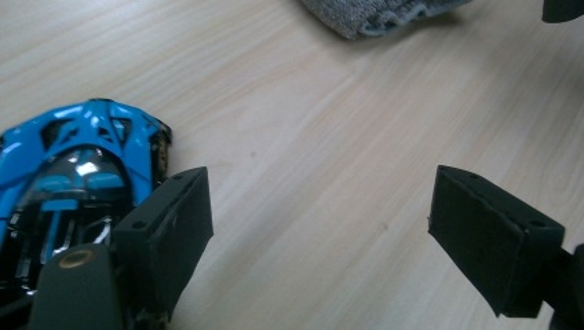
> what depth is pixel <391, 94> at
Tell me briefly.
Close to 21.3 centimeters.
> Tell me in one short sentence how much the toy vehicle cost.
I can't tell its price from the photo.
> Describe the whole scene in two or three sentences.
A blue and black toy car sits at the left on a light wood-grain surface, partly hidden by a dark gripper finger. A gray fabric item is partly visible at the top edge. Dark gripper fingers reach in from the lower left and the right, with open surface between them.
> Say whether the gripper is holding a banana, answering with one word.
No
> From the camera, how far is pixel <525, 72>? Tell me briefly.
Roughly 25.0 centimeters.
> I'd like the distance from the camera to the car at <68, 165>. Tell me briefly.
Close to 12.8 centimeters.
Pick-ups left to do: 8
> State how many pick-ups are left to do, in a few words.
8 pick-ups left
